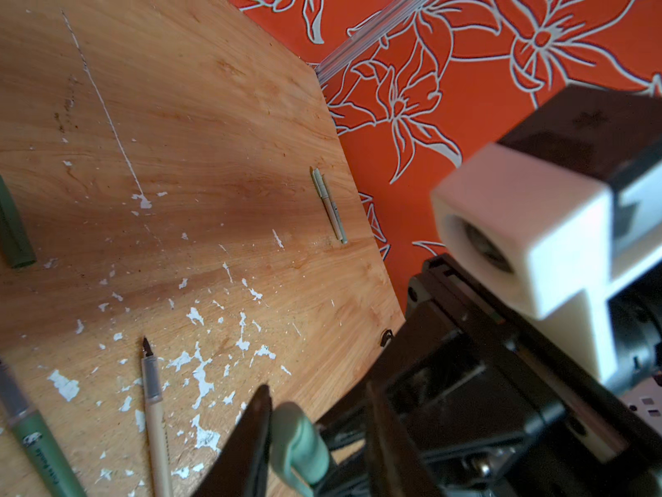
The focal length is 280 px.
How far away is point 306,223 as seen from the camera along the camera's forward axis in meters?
0.466

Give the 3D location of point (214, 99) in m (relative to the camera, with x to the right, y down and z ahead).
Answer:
(-0.160, -0.190, 0.363)

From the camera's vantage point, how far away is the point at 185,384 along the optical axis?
0.228 m

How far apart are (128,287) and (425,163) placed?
687 mm

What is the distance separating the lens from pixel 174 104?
0.304 meters

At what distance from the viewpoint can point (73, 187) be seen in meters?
0.199

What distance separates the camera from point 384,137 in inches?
29.81

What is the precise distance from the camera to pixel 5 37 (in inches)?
7.38

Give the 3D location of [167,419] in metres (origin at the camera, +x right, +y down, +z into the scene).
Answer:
(-0.126, 0.122, 0.210)

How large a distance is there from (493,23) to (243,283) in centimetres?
74.2

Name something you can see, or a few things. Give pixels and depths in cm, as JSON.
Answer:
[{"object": "cap", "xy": [297, 443], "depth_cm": 8.8}]

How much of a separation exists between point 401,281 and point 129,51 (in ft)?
2.344

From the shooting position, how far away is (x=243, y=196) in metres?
0.354

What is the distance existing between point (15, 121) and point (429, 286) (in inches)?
11.50

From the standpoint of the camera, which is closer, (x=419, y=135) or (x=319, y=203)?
(x=319, y=203)

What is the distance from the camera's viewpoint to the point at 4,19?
19.0cm

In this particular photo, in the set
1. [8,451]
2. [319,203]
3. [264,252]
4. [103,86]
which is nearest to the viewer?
[8,451]

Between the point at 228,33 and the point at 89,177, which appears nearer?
the point at 89,177
